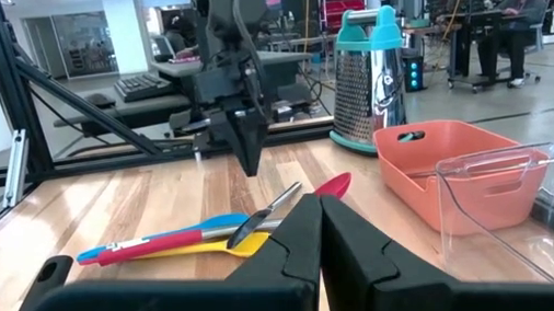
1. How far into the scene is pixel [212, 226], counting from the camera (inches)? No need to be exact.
About 17 in
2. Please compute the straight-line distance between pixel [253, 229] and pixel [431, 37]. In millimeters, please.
About 5519 mm
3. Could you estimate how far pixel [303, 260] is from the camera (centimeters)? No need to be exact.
About 7 cm
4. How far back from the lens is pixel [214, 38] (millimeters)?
About 430 mm
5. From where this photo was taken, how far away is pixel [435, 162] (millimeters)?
About 584 mm
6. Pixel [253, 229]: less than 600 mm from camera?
Yes
